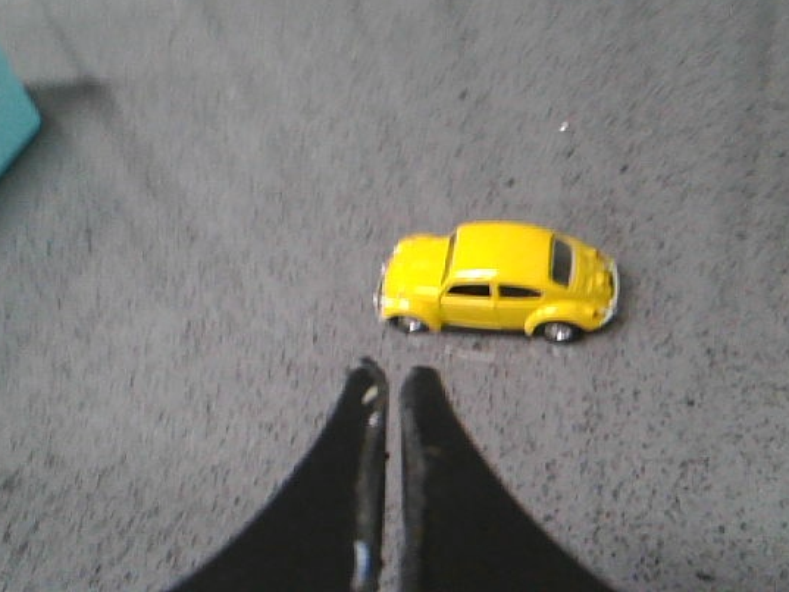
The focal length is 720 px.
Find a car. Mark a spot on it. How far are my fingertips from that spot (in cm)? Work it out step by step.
Where the fingertips would meet: pixel (391, 419), depth ≈ 11.7 cm
Car: pixel (494, 275), depth ≈ 31.4 cm
Forward = object depth - fingertip depth = 31.4 - 11.7 = 19.7 cm
Right of the fingertips ≈ 4.6 cm
Down from the fingertips ≈ -0.9 cm
Total distance = sqrt(forward^2 + right^2 + down^2) = sqrt(19.7^2 + 4.6^2 + (-0.9)^2) = 20.2 cm
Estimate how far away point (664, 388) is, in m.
0.300
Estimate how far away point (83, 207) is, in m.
0.479
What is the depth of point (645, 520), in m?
0.268
